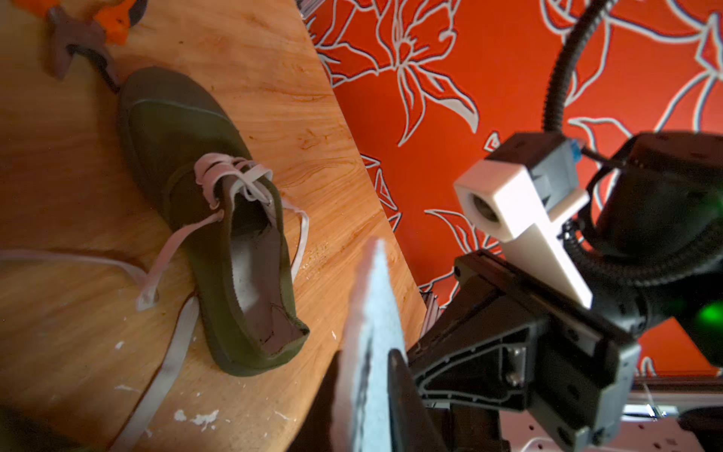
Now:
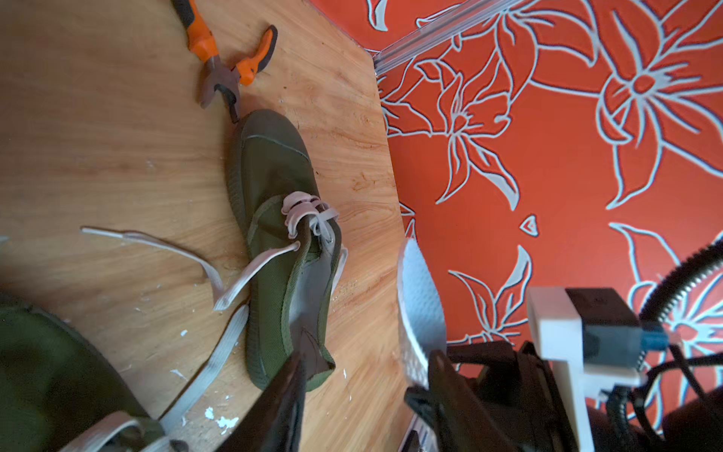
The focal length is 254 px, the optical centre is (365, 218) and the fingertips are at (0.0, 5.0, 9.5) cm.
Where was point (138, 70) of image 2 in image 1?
out of view
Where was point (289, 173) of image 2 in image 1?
[199, 136]
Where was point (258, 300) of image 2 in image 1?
[200, 286]
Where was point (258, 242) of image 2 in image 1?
[179, 223]
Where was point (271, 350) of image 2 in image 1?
[227, 333]
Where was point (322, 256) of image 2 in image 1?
[270, 223]
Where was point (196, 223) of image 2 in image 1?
[99, 222]
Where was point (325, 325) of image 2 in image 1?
[294, 293]
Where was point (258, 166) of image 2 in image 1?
[155, 136]
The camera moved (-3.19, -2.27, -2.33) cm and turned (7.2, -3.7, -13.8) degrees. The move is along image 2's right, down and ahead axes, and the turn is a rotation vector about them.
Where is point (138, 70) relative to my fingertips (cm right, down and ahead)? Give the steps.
Same point in image 1: out of view, so can't triangulate
Depth by eye ≈ 20.2 cm
Right of the camera ≈ -18.2 cm
Down from the camera ≈ -11.1 cm
Offset = (right, down, depth) − fingertips = (-18.2, -11.1, 20.2) − (0.0, 5.0, 9.5) = (-18.2, -16.1, 10.7) cm
Between the fingers? no
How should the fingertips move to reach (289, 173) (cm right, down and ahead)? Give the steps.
Same point in image 1: (199, 136)
Lens distortion: small
With the camera's turn undone = (199, 136) rotated by (-7.2, 3.7, 13.8) degrees = (246, 140)
Shift in x = 246 − 289 = -43 px
Pixels from centre = 246 − 365 = -119 px
Depth = (focal length × move right − pixels from centre × move ahead) / shift = (254 × (-3.19) − (-119) × (-2.33)) / (-43) = (-810.26 − 277.27) / (-43) = -1087.53 / (-43) = 25.3 cm
Right of the camera ≈ -7.6 cm
Down from the camera ≈ -4.3 cm
Offset = (right, down, depth) − fingertips = (-7.6, -4.3, 25.3) − (0.0, 5.0, 9.5) = (-7.6, -9.3, 15.8) cm
Between the fingers? no
